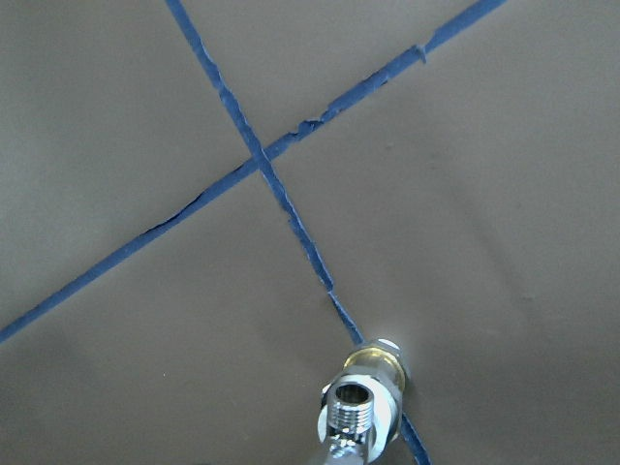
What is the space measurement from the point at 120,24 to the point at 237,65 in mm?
108

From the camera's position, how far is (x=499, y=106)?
0.888ft

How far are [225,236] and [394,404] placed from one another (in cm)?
17.3

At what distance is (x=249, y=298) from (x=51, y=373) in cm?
20.3

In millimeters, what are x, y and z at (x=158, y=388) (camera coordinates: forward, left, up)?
(356, 121, -125)

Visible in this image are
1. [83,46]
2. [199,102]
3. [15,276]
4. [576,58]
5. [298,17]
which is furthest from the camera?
[15,276]

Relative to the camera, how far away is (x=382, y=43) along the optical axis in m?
0.289

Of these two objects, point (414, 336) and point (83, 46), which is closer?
point (414, 336)

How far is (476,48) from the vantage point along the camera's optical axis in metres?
0.273

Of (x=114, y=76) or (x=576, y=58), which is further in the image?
(x=114, y=76)

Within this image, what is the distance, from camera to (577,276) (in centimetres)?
26.3

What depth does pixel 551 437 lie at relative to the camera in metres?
0.272

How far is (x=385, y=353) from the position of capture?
0.278 metres

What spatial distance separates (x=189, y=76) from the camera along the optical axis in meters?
0.332

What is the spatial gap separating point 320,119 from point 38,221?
10.27 inches

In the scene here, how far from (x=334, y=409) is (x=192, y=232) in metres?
0.184

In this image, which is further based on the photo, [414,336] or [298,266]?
[298,266]

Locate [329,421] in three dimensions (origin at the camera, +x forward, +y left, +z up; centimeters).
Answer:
(20.8, -0.9, -8.9)

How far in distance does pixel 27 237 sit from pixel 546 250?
40.5cm

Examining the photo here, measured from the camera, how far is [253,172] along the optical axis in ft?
1.053

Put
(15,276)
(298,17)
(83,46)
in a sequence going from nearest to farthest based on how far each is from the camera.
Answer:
(298,17) → (83,46) → (15,276)

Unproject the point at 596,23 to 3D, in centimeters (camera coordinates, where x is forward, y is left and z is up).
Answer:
(25.3, -16.2, 11.8)

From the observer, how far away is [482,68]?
272 mm
